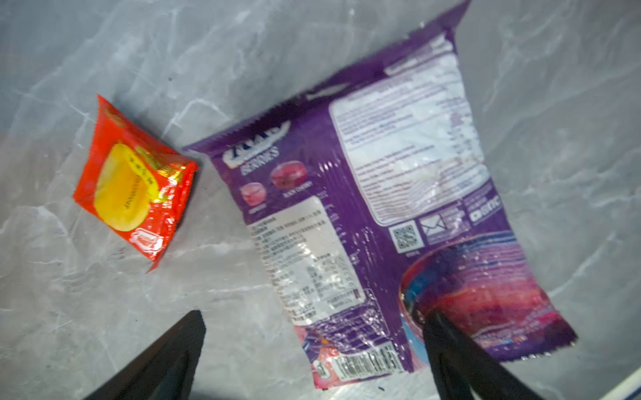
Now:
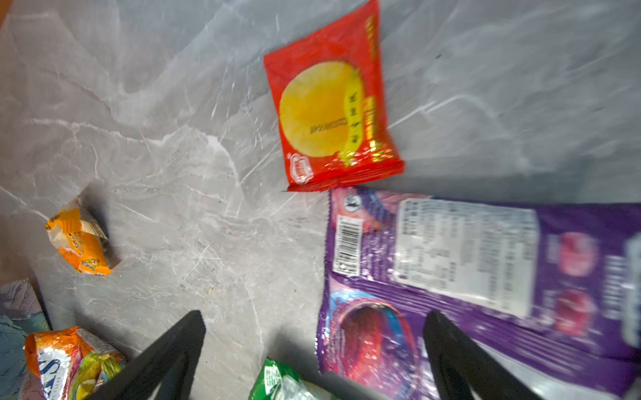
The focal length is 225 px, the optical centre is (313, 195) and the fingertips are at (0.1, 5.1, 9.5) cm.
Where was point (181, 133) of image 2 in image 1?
[16, 214]
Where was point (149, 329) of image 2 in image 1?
out of view
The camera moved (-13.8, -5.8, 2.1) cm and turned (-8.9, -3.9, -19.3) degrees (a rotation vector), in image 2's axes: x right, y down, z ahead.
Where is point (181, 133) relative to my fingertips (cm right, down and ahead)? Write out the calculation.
In image 1: (16, 214)
Lens distortion: small
With the camera's turn undone = (16, 214) rotated by (8.9, 3.9, 19.3) degrees = (61, 88)
Shift in x = 61 − 181 = -120 px
Pixels from centre = 61 − 313 = -252 px
Depth = (focal length × move right − pixels from centre × move ahead) / shift = (225 × (-13.8) − (-252) × 2.1) / (-120) = (-3105 − (-529.2)) / (-120) = -2575.8 / (-120) = 21.5 cm
Right of the camera ≈ -12.6 cm
Down from the camera ≈ -5.5 cm
Offset = (right, down, depth) − fingertips = (-12.6, -5.5, 21.5) − (0.1, 5.1, 9.5) = (-12.7, -10.6, 12.0) cm
Between the fingers? no
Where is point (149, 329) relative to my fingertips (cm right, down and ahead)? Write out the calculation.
In image 1: out of view, so can't triangulate
Depth ≈ 25.3 cm
Right of the camera ≈ -18.5 cm
Down from the camera ≈ 14.1 cm
Offset = (right, down, depth) − fingertips = (-18.5, 14.1, 25.3) − (0.1, 5.1, 9.5) = (-18.6, 9.0, 15.8) cm
Between the fingers? no
